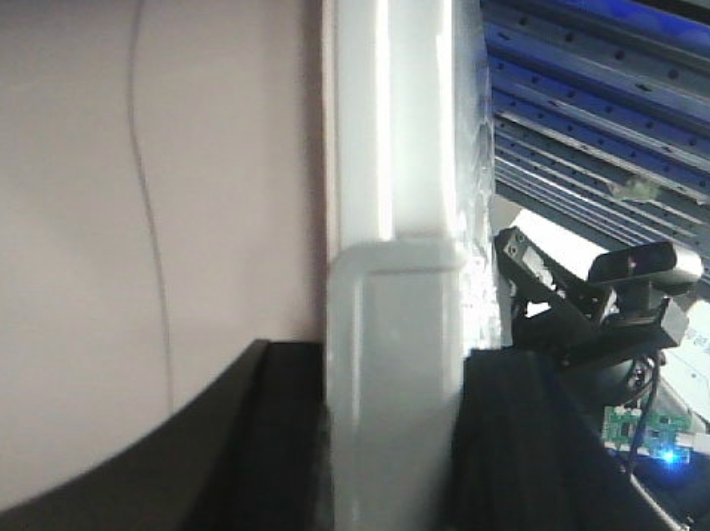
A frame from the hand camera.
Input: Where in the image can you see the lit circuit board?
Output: x=630, y=429
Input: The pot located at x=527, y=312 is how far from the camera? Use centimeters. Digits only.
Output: not in view
